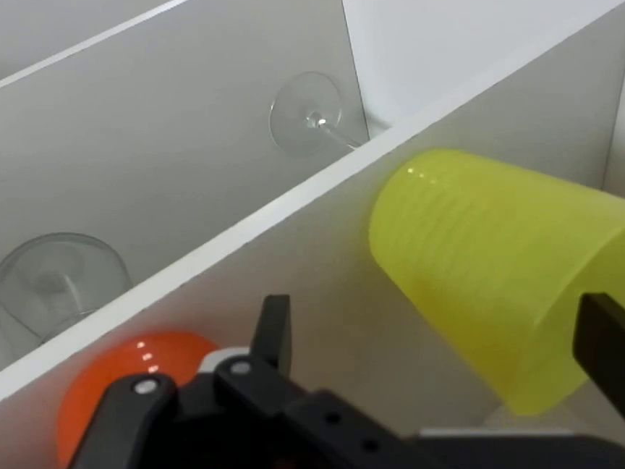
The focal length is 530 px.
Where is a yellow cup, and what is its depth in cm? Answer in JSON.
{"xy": [500, 239], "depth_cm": 16.8}
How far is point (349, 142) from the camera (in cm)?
51.3
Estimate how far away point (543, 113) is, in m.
0.243
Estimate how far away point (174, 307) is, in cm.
17.3
